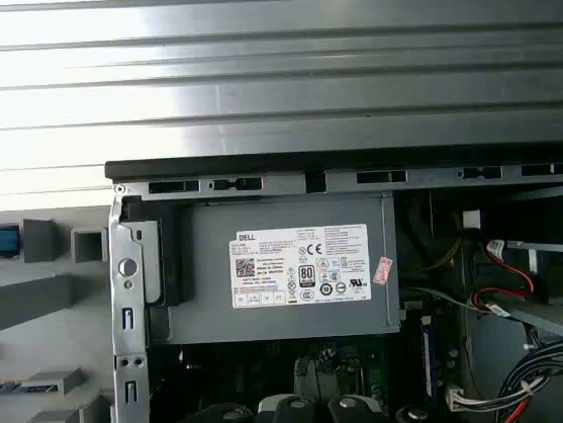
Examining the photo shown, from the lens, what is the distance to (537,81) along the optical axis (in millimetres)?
385

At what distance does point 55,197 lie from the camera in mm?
382

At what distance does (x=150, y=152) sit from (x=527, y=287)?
0.34 meters

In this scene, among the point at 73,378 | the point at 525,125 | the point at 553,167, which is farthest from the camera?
the point at 525,125

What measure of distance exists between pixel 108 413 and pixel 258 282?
240 mm

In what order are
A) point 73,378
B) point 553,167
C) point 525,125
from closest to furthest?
point 553,167
point 73,378
point 525,125

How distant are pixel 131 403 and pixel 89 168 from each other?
249 mm

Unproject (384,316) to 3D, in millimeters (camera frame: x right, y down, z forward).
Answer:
(58, 58, 220)

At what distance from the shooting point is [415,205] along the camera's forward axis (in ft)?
1.22

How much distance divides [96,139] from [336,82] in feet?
0.77

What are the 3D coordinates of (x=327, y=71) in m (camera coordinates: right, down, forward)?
(0.045, -0.135, 0.387)

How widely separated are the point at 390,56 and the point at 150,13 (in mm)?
236

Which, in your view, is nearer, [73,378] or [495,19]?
[73,378]

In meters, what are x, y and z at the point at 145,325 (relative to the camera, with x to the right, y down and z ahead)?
(-0.072, 0.060, 0.210)

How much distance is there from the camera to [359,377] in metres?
0.35

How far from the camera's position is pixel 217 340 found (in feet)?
0.72

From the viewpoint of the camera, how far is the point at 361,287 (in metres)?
0.22

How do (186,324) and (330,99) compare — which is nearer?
(186,324)

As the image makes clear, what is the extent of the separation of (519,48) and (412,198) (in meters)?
0.19

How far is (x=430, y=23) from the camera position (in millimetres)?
389

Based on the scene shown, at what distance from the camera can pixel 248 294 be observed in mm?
221

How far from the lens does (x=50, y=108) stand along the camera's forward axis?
386mm

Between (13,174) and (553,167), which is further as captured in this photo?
(13,174)
